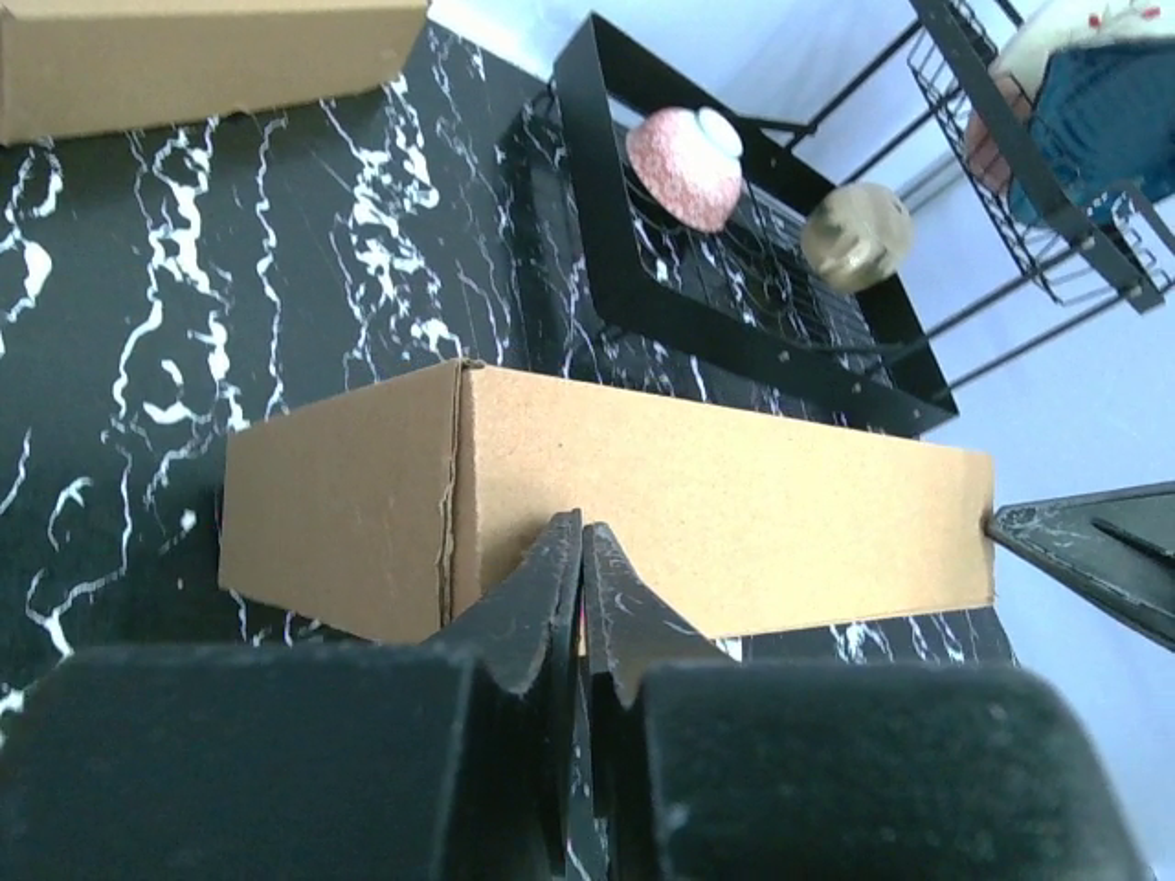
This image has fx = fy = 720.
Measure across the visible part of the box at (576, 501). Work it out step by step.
True size ≈ 30.8 cm
Opposite edges: (224, 501), (990, 501)
Apparent size = 990 - 224 = 766 px
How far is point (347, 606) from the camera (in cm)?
18.2
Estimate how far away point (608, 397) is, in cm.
16.5
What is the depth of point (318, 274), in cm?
37.4
